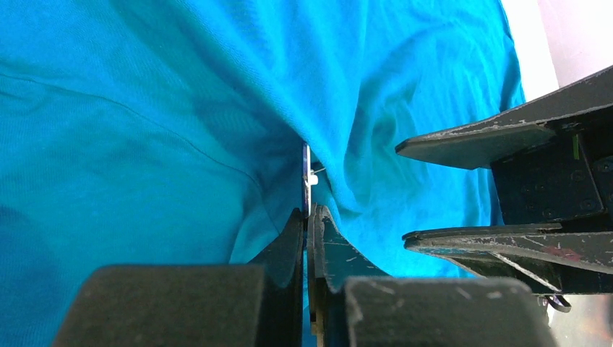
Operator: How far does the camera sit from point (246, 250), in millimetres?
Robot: 149 millimetres.
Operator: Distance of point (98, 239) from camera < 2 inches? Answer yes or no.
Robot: No.
